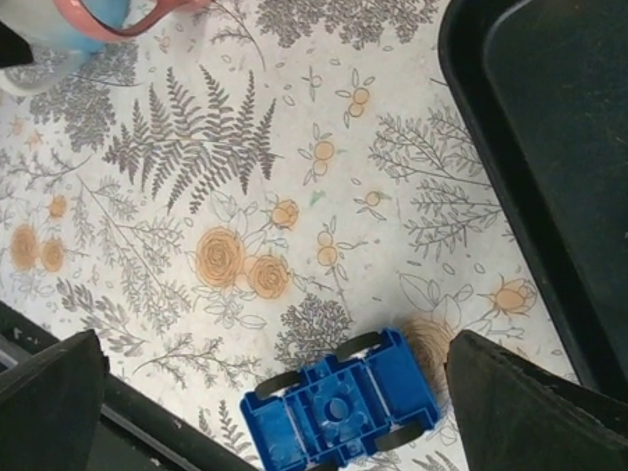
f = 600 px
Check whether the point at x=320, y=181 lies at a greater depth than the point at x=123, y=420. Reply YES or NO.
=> NO
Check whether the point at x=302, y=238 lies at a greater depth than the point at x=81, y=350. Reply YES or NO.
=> YES
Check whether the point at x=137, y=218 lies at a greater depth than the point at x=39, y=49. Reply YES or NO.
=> NO
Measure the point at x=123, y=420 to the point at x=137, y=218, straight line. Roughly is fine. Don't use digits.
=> Six inches
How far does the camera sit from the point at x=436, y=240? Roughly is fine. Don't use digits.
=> Twelve inches
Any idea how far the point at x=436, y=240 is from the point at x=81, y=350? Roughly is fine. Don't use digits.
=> Nine inches
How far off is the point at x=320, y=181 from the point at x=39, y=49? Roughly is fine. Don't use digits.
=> Twelve inches
